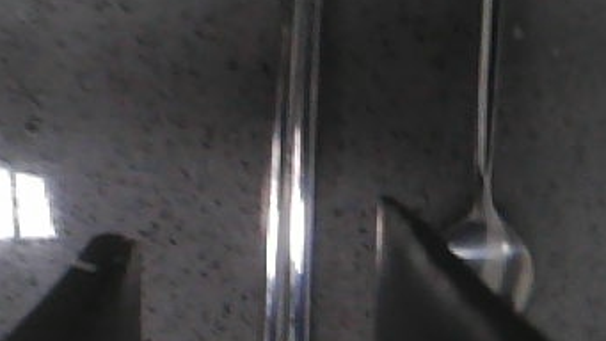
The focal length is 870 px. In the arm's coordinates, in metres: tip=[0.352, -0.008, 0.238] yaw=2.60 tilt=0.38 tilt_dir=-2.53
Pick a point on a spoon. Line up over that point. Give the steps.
Spoon: at (484, 238)
Spot straight below the gripper: (192, 169)
Offset right in the picture ≈ 0.084 m
Offset up in the picture ≈ -0.024 m
Picture right, in the arm's axes = (cos(yaw), sin(yaw)) = (cos(2.60), sin(2.60)) = (-0.857, 0.516)
Picture up, in the arm's axes = (-sin(yaw), cos(yaw)) = (-0.516, -0.857)
Move = offset right · picture right + offset up · picture up = 0.084 · (-0.857, 0.516) + (-0.024) · (-0.516, -0.857) = (-0.060, 0.064) m
New position = tip + move = (0.352, -0.008) + (-0.060, 0.064) = (0.292, 0.056) m
Distance to move = √((-0.060)² + 0.064²) = 0.088 m
Lined up already (within 0.02 m)? 0.088 ≥ 0.02, so no
